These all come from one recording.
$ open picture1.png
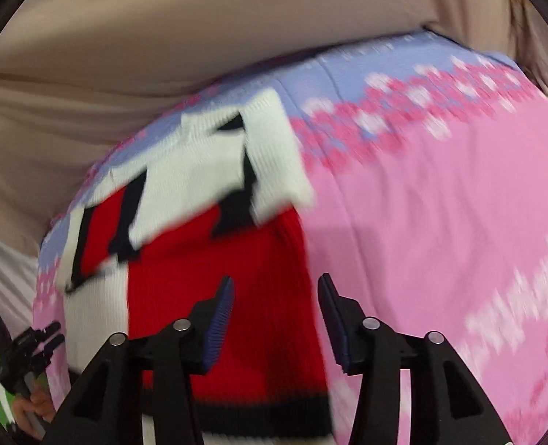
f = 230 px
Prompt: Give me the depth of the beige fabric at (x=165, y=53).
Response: 0.265 meters

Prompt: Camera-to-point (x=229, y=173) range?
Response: 0.240 meters

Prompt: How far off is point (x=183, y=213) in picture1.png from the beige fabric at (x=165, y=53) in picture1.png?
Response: 0.282 meters

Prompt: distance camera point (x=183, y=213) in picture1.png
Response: 0.240 meters

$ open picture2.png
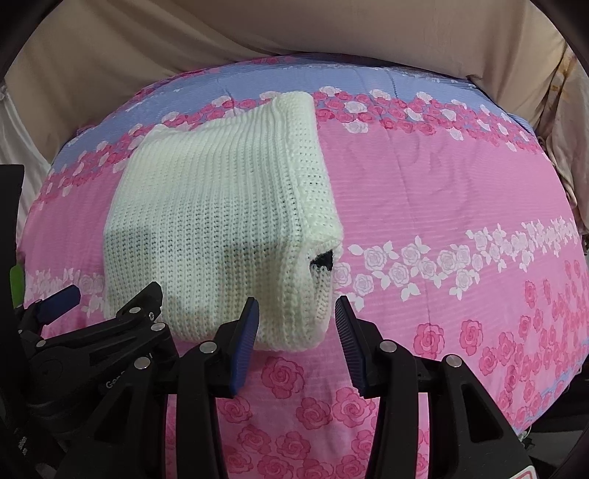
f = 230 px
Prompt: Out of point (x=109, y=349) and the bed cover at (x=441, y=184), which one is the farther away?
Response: the bed cover at (x=441, y=184)

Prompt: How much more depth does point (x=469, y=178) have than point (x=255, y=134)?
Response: 0.050 meters

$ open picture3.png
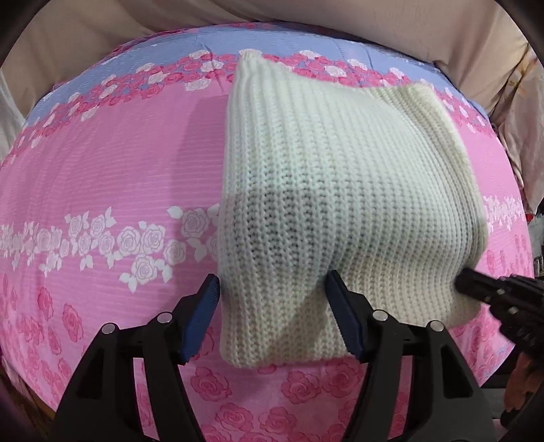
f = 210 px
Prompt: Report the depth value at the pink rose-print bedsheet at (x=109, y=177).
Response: 0.190 meters

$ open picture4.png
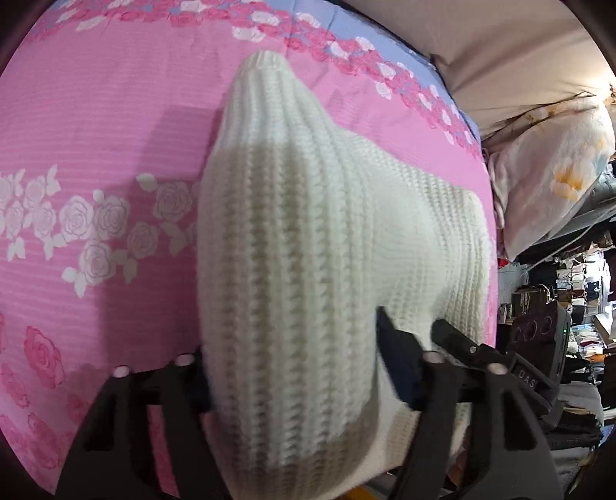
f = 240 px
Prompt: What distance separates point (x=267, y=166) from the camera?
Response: 0.075 meters

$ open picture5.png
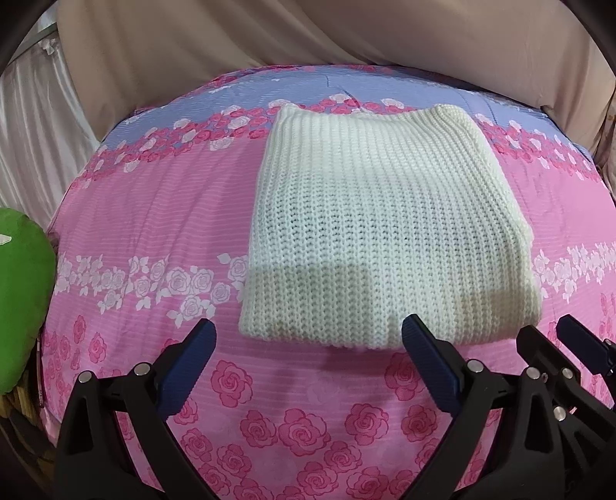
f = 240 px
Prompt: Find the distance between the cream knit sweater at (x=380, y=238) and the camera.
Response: 0.150 meters

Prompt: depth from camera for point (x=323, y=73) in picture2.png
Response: 0.367 meters

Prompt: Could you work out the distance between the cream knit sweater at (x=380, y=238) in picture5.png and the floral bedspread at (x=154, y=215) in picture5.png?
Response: 0.272 meters

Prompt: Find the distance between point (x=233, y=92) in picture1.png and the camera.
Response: 0.398 meters

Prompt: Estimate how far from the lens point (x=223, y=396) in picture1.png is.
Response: 0.154 meters

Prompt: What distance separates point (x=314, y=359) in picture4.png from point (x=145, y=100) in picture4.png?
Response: 0.211 meters

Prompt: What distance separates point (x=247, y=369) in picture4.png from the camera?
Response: 0.069 meters

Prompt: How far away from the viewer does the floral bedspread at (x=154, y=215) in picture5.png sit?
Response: 0.259 meters

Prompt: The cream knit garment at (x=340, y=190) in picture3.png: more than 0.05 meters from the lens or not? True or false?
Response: true

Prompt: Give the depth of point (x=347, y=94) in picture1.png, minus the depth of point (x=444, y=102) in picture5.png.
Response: -0.055 meters

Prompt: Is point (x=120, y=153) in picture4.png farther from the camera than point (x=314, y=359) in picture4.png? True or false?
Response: true

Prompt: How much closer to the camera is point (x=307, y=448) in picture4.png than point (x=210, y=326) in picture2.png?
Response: 0.086 meters

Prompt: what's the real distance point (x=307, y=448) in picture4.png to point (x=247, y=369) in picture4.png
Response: 0.040 meters

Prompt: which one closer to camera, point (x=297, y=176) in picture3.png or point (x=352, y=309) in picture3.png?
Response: point (x=352, y=309) in picture3.png

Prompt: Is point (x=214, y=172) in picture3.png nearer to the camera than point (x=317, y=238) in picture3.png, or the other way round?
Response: point (x=317, y=238) in picture3.png

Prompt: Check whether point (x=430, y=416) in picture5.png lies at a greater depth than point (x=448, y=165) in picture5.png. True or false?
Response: false

